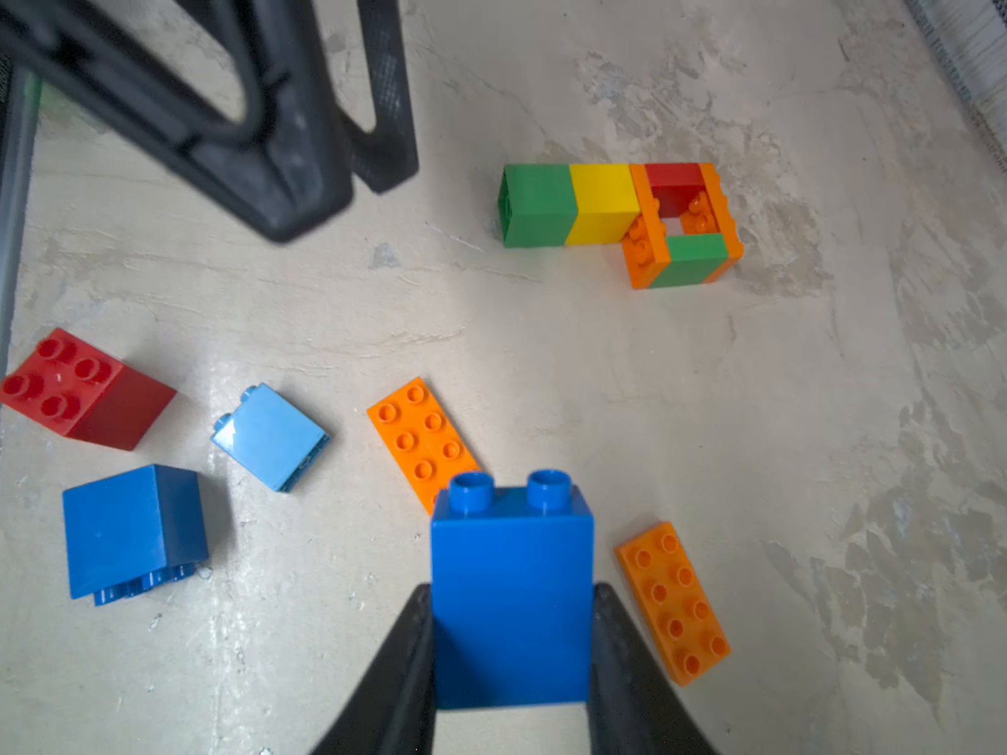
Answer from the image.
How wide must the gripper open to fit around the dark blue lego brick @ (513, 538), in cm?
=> roughly 3.3 cm
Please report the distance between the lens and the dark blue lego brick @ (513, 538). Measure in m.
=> roughly 0.088 m
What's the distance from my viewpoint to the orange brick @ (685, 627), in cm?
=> roughly 20.8 cm
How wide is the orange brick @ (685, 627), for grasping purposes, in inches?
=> roughly 1.3 in
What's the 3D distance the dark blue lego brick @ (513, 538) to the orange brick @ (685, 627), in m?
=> roughly 0.170 m
